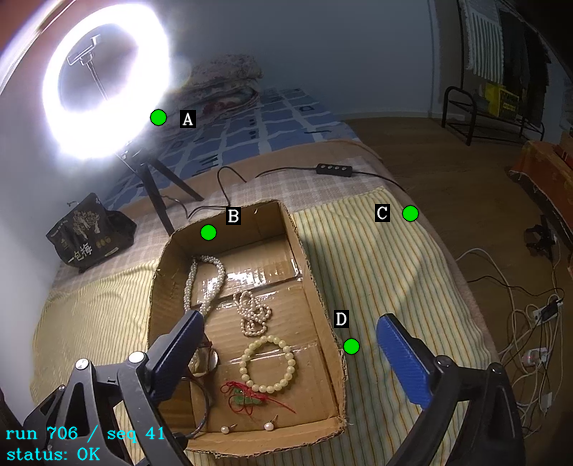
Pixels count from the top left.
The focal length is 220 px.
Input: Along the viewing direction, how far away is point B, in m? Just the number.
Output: 0.287
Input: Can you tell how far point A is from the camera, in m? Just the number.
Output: 0.809
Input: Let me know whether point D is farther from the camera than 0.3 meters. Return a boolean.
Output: false
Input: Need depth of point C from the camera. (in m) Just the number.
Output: 0.311
